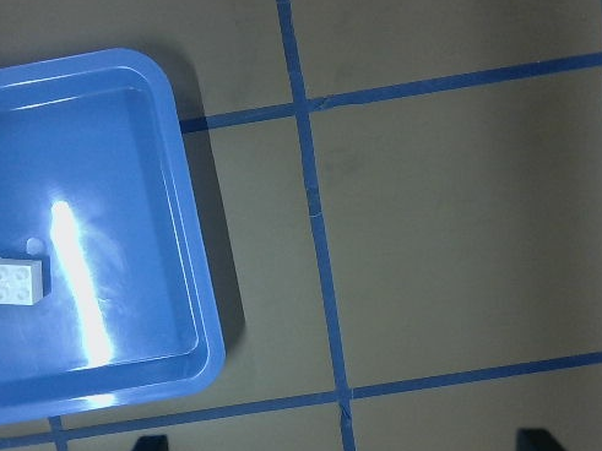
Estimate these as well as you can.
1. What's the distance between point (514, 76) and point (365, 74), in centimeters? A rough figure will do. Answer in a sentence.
The real-world distance between point (514, 76) and point (365, 74) is approximately 11 cm.
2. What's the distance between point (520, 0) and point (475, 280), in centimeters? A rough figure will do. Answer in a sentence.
The real-world distance between point (520, 0) and point (475, 280) is approximately 21 cm.
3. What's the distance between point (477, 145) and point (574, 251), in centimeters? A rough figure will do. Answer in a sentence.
The real-world distance between point (477, 145) and point (574, 251) is approximately 12 cm.
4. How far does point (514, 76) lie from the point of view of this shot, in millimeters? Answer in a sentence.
The range from the camera to point (514, 76) is 433 mm.
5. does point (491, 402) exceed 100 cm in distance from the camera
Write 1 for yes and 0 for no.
0
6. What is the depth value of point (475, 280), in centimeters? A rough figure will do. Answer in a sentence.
Along the camera's viewing axis, point (475, 280) is 46 cm out.
